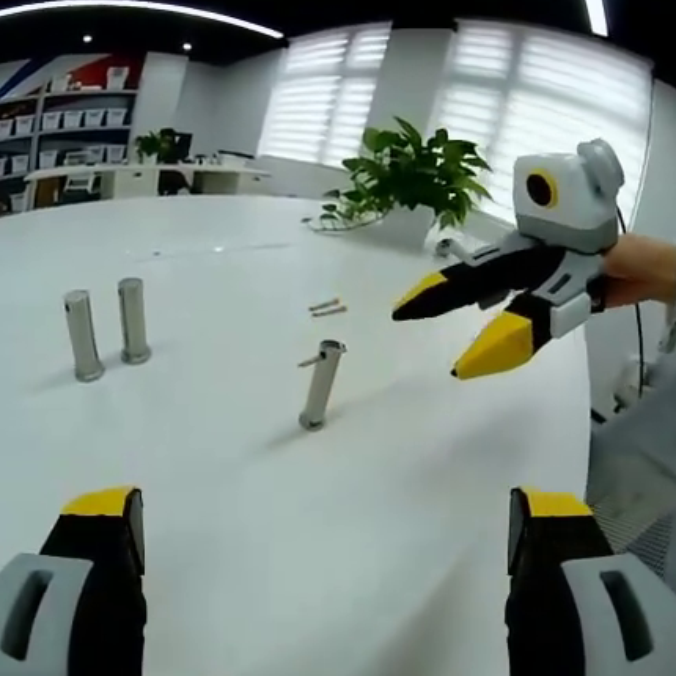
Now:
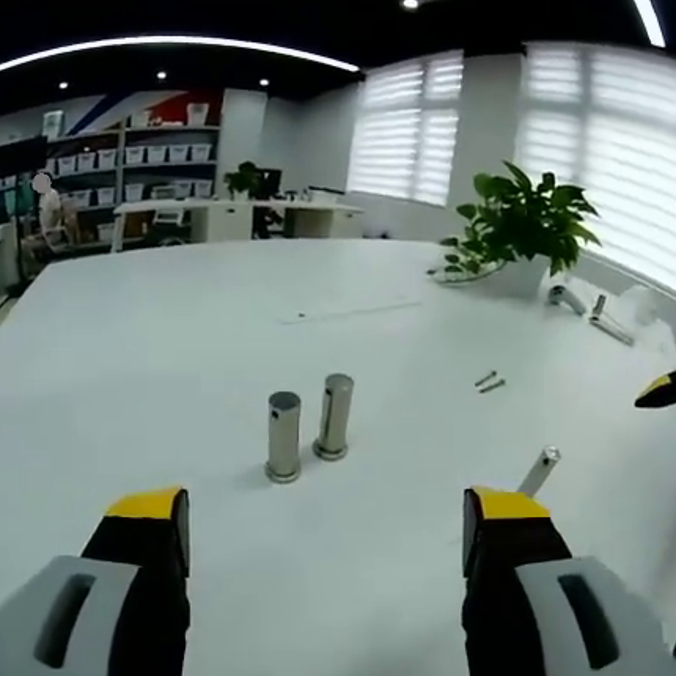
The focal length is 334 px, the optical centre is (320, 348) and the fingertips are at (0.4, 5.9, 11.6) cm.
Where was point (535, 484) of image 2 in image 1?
[326, 382]
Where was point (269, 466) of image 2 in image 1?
[77, 369]
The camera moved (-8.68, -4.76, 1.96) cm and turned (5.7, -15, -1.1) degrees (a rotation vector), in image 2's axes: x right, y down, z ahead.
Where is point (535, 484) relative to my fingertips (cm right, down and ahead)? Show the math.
Same point in image 1: (326, 382)
Lens distortion: too large to triangulate
Depth ≈ 17.3 cm
Right of the camera ≈ 14.2 cm
Down from the camera ≈ 9.0 cm
From the fingertips = (right, down, depth) − fingertips = (14.2, 9.0, 17.3) − (0.4, 5.9, 11.6) = (13.8, 3.1, 5.7) cm
If I closed now, would that point be between the fingertips? no
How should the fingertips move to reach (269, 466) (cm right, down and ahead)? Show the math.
Same point in image 1: (77, 369)
Lens distortion: too large to triangulate
Depth ≈ 21.8 cm
Right of the camera ≈ -3.5 cm
Down from the camera ≈ 8.1 cm
From the fingertips = (right, down, depth) − fingertips = (-3.5, 8.1, 21.8) − (0.4, 5.9, 11.6) = (-3.9, 2.2, 10.2) cm
If I closed now, would that point be between the fingertips? no
